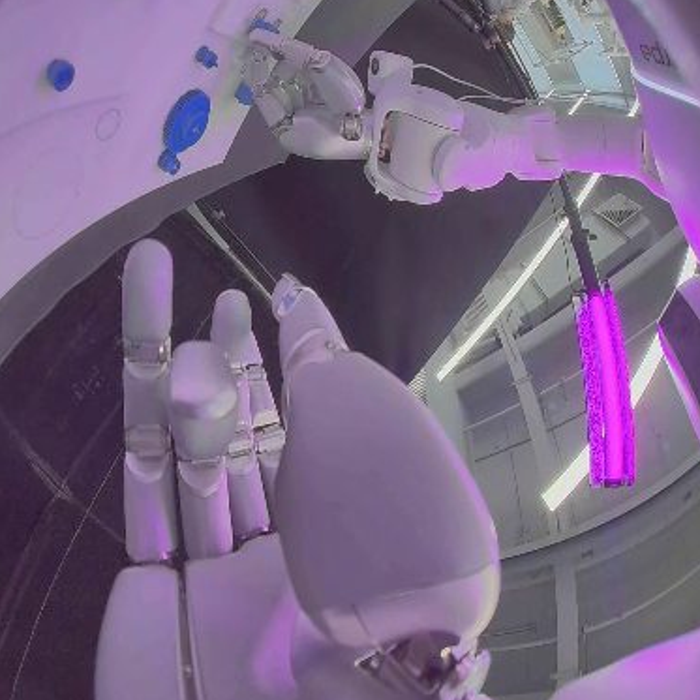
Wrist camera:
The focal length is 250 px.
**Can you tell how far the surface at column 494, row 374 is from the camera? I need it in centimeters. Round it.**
286 cm

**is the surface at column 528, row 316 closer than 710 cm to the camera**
yep

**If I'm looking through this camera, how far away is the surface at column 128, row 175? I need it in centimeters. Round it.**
17 cm

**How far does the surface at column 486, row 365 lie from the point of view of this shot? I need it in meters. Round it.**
2.88 m

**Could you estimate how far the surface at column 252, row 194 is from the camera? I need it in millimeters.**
992 mm

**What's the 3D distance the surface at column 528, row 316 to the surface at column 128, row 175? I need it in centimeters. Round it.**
377 cm

